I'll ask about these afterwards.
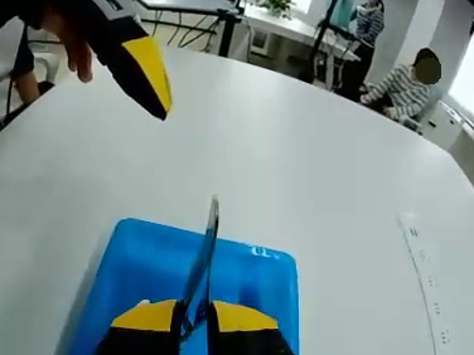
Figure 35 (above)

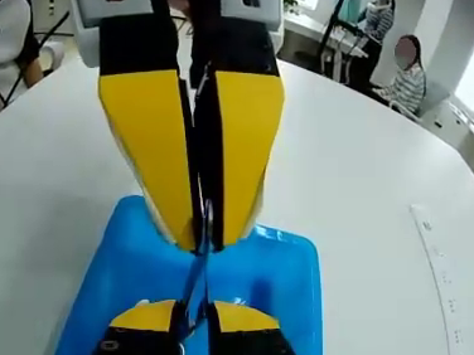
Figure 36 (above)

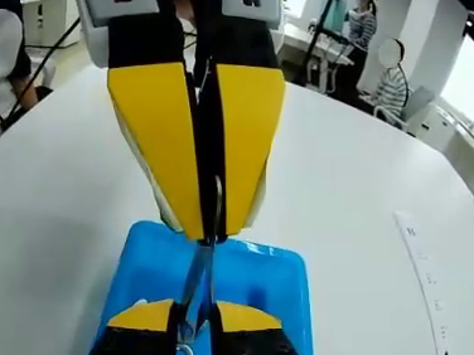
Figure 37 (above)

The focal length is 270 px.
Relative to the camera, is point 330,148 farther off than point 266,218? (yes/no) yes
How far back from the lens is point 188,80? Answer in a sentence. I'd say 6.7 centimeters.
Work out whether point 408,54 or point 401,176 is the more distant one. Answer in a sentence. My answer is point 408,54.
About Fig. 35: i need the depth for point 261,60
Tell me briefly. Roughly 304.8 centimeters from the viewpoint.
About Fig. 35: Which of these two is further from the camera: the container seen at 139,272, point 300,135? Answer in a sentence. It would be point 300,135.
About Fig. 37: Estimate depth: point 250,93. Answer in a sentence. Point 250,93 sits about 7.1 centimeters away.
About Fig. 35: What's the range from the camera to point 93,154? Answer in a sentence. It's roughly 26.4 centimeters from the lens.
